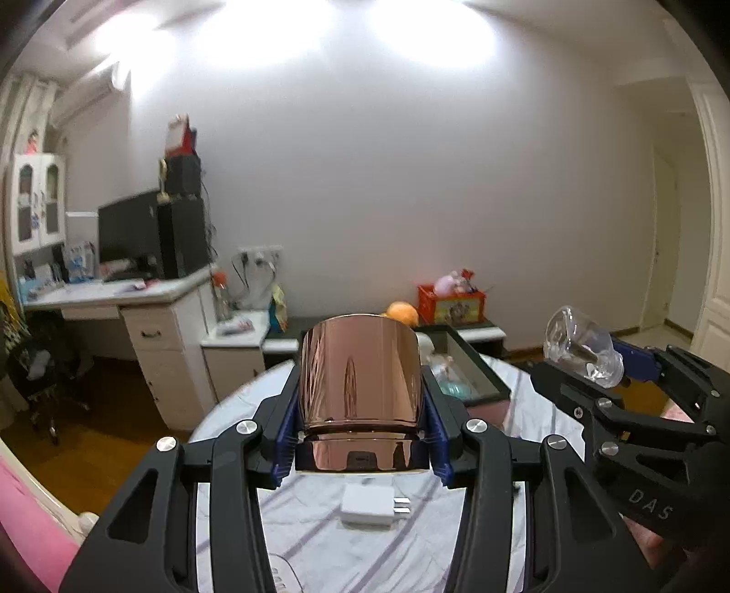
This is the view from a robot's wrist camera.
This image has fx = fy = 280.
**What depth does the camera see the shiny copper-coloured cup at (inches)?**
3.1 inches

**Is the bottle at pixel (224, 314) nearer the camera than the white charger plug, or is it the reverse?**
The white charger plug

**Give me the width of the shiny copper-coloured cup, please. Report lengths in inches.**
1.6 inches

